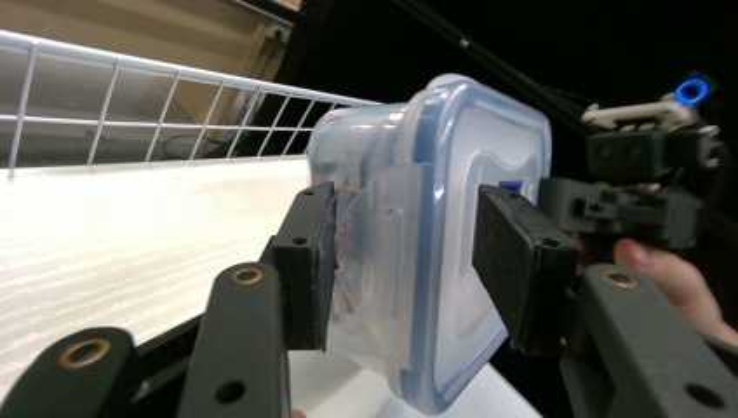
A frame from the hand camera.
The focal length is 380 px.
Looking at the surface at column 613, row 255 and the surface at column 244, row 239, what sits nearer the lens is the surface at column 244, row 239.
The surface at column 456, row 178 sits 4.2 in from the camera.
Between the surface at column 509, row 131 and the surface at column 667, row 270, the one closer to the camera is the surface at column 509, row 131.
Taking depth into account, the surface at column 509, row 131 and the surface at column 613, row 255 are 5.1 in apart.
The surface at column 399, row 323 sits 4.1 in from the camera.
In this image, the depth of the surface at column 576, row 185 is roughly 7.0 in.
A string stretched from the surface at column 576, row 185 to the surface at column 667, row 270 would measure 2.8 in.
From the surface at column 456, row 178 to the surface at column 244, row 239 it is 4.7 in.
